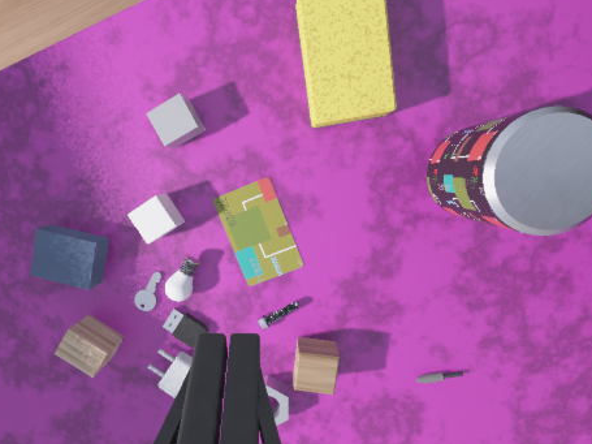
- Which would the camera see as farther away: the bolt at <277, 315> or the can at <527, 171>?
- the bolt
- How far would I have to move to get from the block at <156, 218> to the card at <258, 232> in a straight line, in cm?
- 8.9 cm
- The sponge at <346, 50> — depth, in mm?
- 309 mm
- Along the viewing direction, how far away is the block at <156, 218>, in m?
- 0.327 m
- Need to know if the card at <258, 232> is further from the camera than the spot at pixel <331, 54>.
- yes
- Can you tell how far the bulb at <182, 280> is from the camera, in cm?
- 34.3 cm
